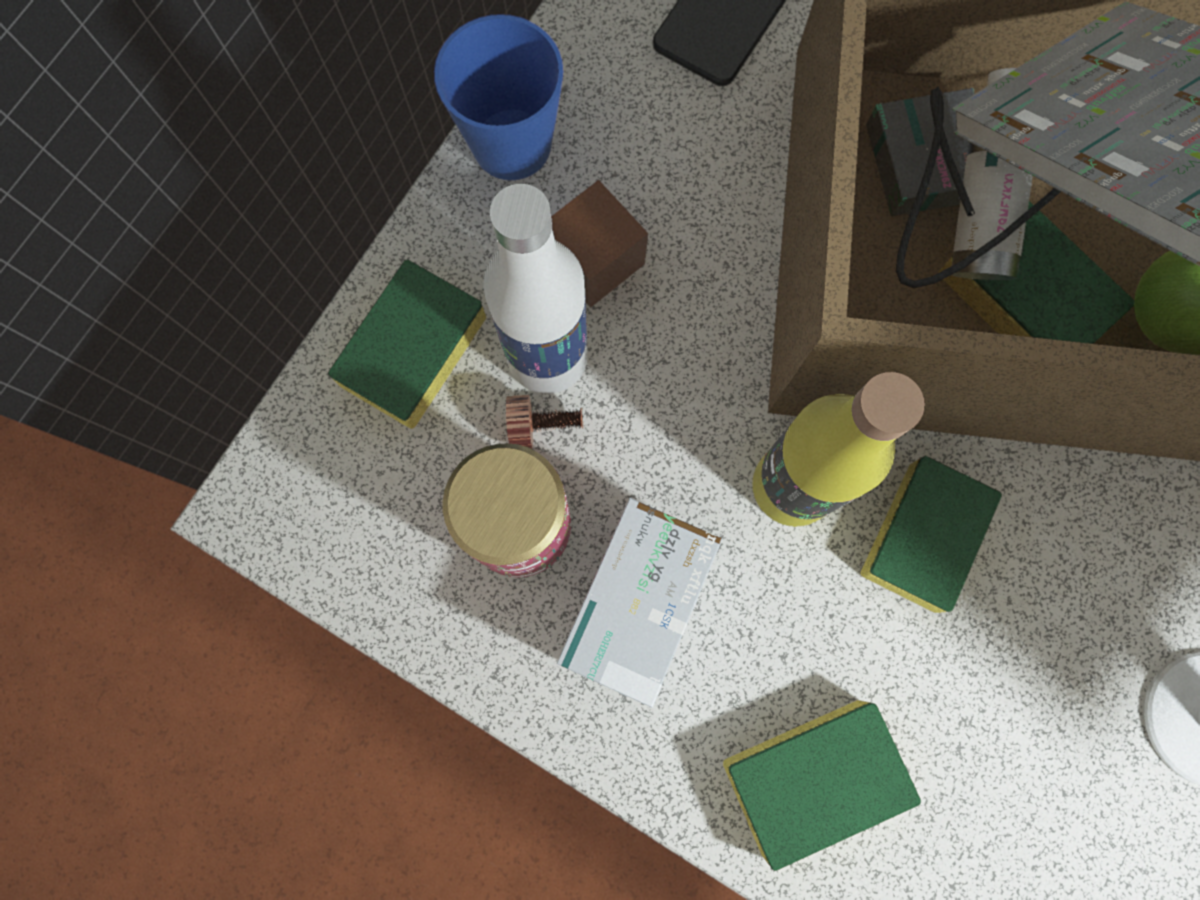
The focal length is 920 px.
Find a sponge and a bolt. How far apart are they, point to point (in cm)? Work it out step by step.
Sponge: at (1047, 291), depth ~ 65.3 cm
Bolt: at (533, 422), depth ~ 64.8 cm
Difference across the image ~ 37.6 cm
Depth difference = 65.3 - 64.8 = 0.5 cm
Straight-line distance = sqrt(difference across the image**2 + depth difference**2) = sqrt(37.6**2 + 0.5**2) = 37.6 cm
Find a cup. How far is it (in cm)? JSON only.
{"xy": [502, 90], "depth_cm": 70.2}
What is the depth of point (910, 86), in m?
0.73
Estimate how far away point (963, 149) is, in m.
0.68
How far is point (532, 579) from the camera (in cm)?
65.0
